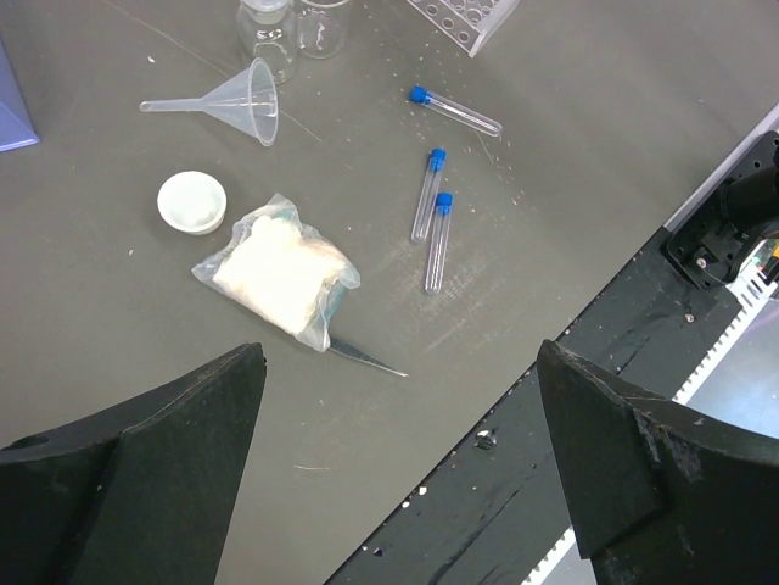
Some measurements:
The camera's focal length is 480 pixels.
what's the side-to-side gap from the fingers to the small white round dish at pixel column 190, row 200
Use a full sentence.
In the left-right direction, the small white round dish is displaced from the claw by 15.1 centimeters to the left.
How much does the wrist need to advance for the fingertips to be even with the small white round dish? Use a full sentence.
In the gripper's forward direction, the gap from the tips to the small white round dish measures 18.8 centimeters.
How far back from the lens is the funnel? Tell me briefly.
The funnel lies at roughly 33.9 centimeters from the camera.
The funnel sideways from the fingers: how far? Use a full sentence.
Centering the tool tip on the funnel calls for a sideways translation of 11.1 centimeters to the left.
